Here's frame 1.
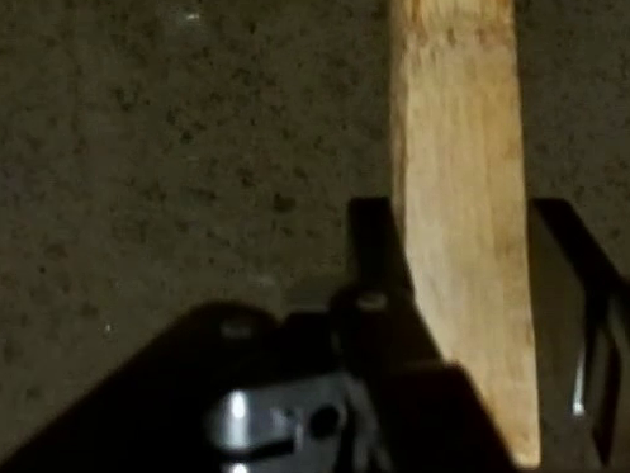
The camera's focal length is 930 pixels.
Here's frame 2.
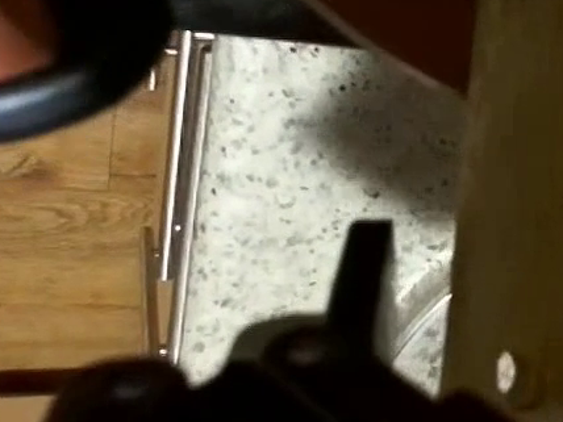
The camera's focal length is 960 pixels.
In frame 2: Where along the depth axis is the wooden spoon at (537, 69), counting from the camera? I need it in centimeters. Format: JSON {"answer_cm": 15.2}
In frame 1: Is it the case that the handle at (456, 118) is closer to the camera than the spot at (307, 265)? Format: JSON {"answer": true}
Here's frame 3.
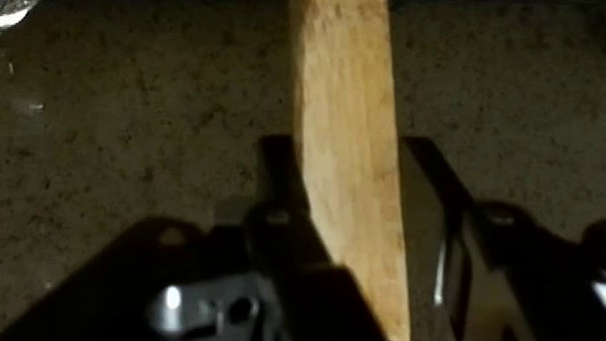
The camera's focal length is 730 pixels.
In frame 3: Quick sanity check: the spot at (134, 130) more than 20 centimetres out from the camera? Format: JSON {"answer": true}
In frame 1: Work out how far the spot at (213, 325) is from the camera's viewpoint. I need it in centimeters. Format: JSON {"answer_cm": 11.9}
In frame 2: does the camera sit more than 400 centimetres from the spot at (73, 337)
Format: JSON {"answer": false}
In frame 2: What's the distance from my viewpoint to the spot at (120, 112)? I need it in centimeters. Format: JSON {"answer_cm": 129.0}
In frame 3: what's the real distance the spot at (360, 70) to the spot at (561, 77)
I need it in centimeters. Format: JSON {"answer_cm": 46.5}
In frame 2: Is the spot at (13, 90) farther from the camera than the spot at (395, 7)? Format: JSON {"answer": false}
